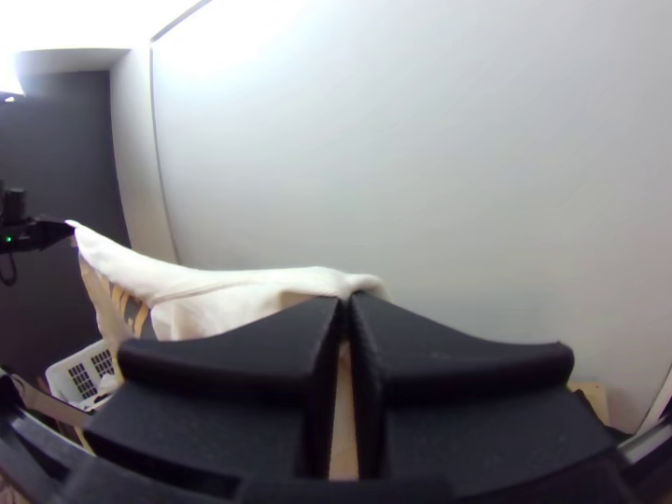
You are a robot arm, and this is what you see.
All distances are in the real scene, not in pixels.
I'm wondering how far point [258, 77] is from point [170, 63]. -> About 53.5 cm, straight-line.
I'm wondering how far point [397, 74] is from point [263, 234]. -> About 62.5 cm, straight-line.
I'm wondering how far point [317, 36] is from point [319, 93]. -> About 16.1 cm, straight-line.
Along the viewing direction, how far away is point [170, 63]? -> Looks like 100.4 cm.
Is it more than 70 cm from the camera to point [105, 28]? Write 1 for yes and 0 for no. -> 1
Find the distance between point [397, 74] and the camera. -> Its depth is about 64.3 cm.
